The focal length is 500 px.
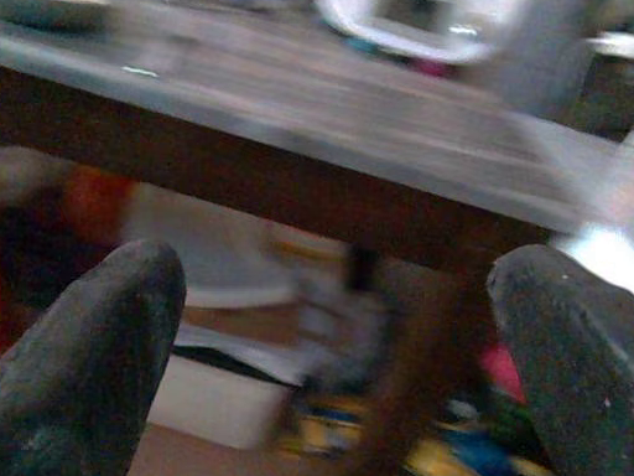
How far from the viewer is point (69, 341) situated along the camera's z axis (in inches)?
2.48

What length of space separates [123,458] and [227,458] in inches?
36.66

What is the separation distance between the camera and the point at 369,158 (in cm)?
39.9

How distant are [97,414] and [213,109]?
1.134 ft

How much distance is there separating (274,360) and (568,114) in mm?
674

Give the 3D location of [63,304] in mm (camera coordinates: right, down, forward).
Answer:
(-36, 9, 70)

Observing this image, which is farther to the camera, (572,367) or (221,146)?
(221,146)

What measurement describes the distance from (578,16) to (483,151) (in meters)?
0.596

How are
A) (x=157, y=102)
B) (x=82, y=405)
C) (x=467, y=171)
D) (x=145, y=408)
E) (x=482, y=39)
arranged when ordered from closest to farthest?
(x=82, y=405), (x=145, y=408), (x=157, y=102), (x=467, y=171), (x=482, y=39)

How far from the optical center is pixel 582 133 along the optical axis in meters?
0.804

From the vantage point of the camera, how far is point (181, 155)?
410 mm

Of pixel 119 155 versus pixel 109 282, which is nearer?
pixel 109 282

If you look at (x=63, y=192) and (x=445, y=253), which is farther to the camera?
(x=63, y=192)

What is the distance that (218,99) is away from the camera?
403 mm

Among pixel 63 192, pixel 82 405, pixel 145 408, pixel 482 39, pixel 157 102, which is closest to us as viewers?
pixel 82 405

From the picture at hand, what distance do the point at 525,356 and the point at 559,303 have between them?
15mm

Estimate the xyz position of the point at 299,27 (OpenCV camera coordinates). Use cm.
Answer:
(-3.0, -34.3, 80.6)

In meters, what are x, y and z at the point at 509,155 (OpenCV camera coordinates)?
(0.202, -0.087, 0.530)

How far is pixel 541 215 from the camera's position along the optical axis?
41.4 centimetres

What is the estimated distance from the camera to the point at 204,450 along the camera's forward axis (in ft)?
2.984

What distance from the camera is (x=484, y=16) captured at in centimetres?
76.9

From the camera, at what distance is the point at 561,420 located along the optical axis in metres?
0.078

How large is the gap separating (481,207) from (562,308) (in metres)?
0.343
